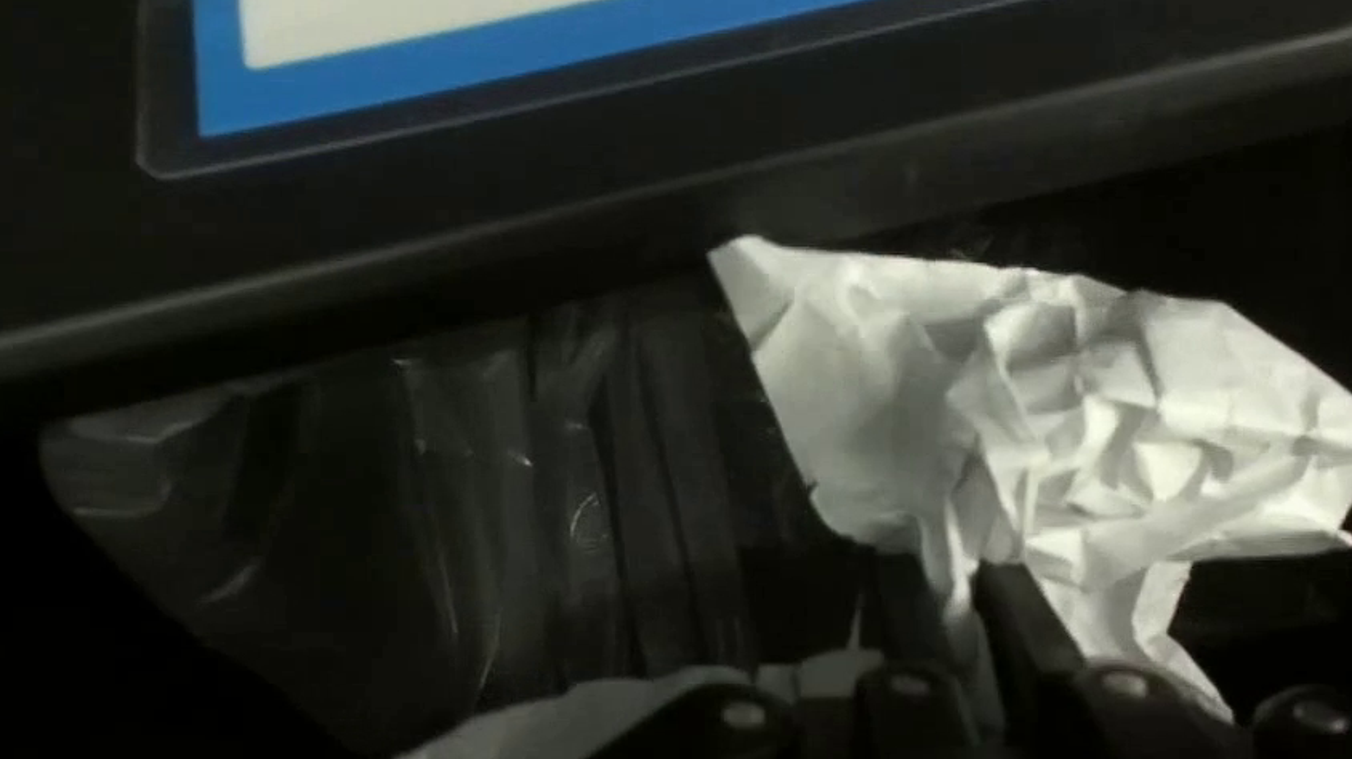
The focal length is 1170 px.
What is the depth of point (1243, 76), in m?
0.159
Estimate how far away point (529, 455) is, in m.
0.477
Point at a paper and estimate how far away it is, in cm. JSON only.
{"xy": [1054, 423], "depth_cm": 16.2}
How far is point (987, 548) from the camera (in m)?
0.159
